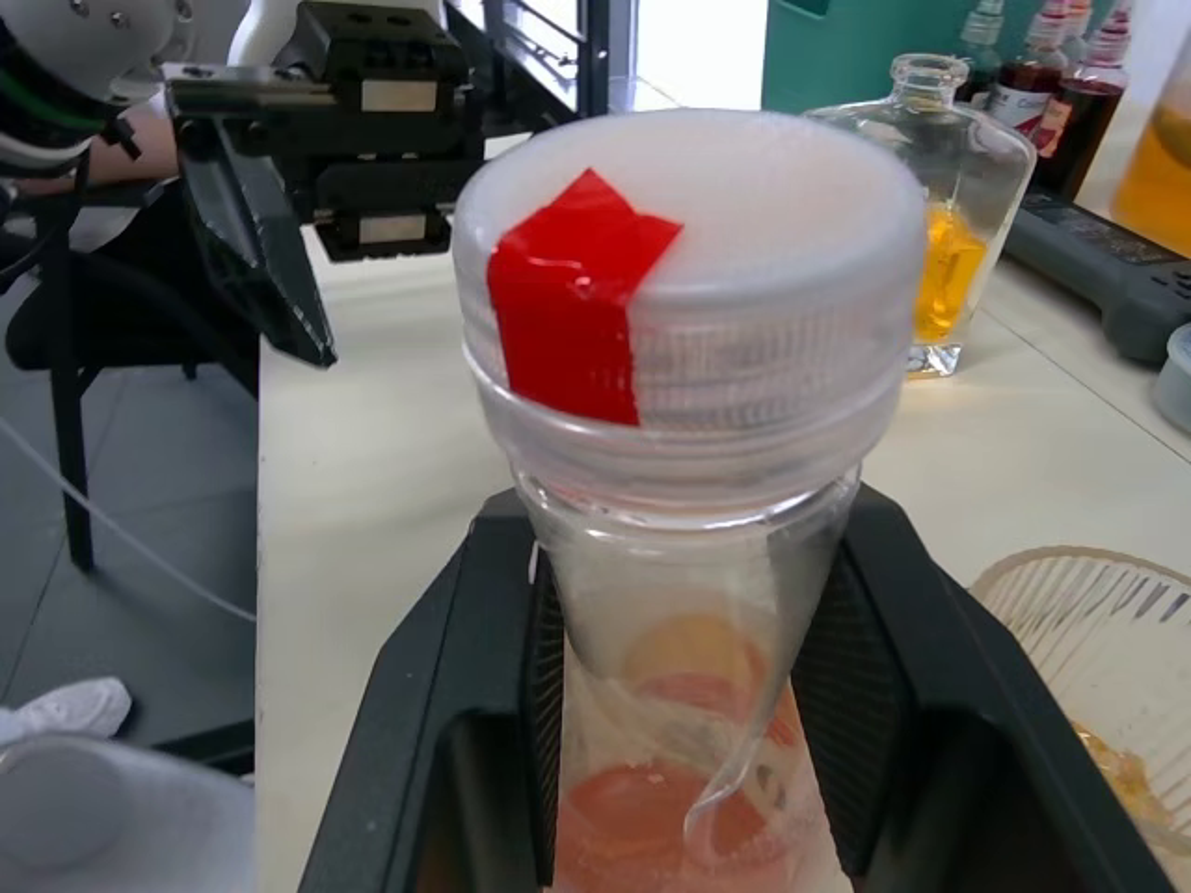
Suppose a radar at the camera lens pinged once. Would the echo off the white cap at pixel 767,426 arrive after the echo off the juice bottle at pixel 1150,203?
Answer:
no
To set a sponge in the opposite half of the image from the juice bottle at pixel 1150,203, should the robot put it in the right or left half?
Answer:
left
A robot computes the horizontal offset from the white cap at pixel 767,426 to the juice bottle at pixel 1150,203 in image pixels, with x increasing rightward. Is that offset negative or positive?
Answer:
positive
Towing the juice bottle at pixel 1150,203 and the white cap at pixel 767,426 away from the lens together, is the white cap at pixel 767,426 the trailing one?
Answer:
yes
